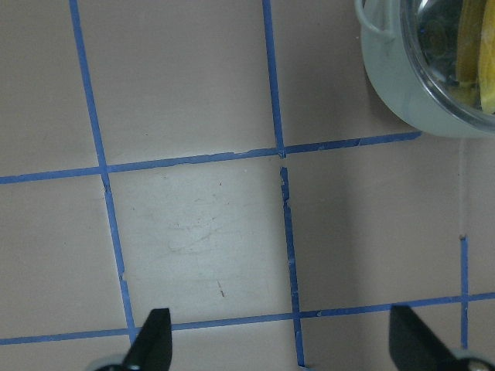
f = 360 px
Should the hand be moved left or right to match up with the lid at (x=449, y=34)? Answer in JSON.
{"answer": "right"}
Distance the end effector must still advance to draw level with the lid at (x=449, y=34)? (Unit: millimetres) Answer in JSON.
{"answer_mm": 264}
